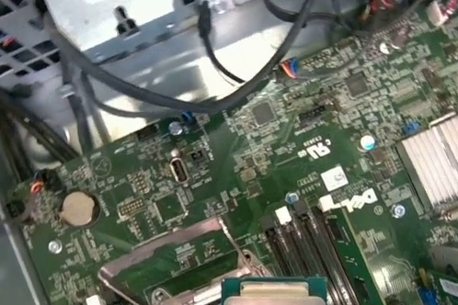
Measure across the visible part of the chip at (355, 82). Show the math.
True span ≈ 1.3 cm
Edge pixels: (353, 75), (360, 96)
Span in the image = √((360 − 353)² + (96 − 75)²) = 22 px
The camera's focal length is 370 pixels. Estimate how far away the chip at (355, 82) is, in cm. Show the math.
Distance = focal length × true span / span in the image = 370 × 1.3 / 22 = 21.9 cm
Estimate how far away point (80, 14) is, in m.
0.138
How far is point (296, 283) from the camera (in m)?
0.157
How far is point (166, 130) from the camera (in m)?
0.219
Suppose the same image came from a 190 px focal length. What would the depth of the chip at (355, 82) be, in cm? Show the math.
Distance = focal length × true span / span in the image = 190 × 1.3 / 22 = 11.2 cm
